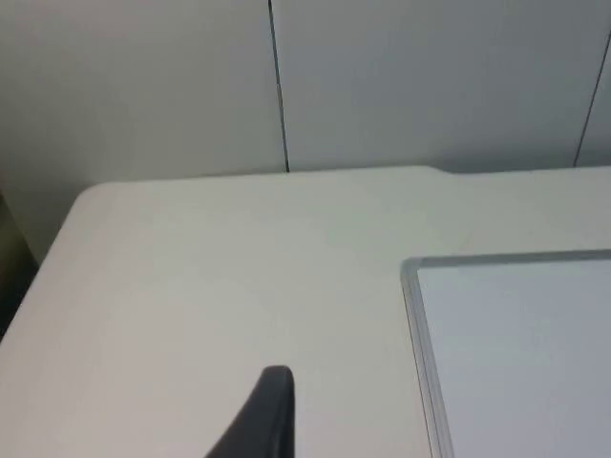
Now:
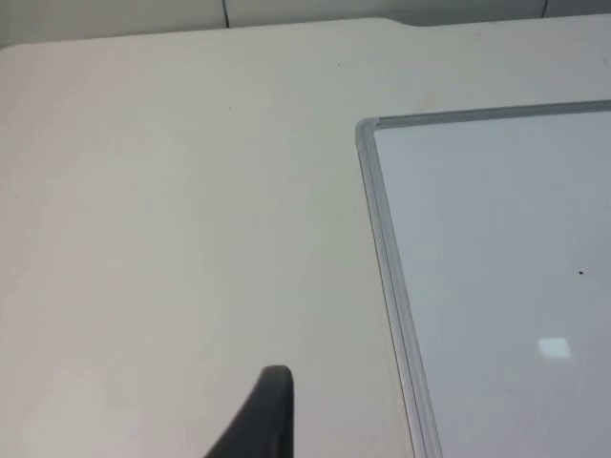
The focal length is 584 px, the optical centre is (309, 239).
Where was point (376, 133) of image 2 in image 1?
[419, 271]
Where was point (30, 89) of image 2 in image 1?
[115, 223]
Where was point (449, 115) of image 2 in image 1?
[486, 259]
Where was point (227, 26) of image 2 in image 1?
[287, 170]
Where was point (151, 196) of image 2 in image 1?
[215, 326]
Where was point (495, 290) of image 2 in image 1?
[532, 434]
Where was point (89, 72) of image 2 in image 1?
[166, 209]
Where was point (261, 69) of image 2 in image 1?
[315, 209]
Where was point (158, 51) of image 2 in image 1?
[227, 191]
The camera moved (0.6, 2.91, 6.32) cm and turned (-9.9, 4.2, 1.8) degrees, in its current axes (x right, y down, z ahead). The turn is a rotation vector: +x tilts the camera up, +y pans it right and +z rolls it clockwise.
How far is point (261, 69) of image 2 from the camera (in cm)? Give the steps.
Same point in image 1: (315, 209)
Lens distortion: small
Without the rotation = (315, 209) rotated by (9.9, -4.2, -1.8) degrees = (269, 106)
Disparity in y = 106 − 69 = 37 px
Pixels from centre = 106 − 239 = -133 px
Depth = (focal length × move down − pixels from centre × move ahead) / disparity = (584 × 2.91 − (-133) × 6.32) / 37 = (1699.44 − (-840.56)) / 37 = 2540 / 37 = 68.6 cm
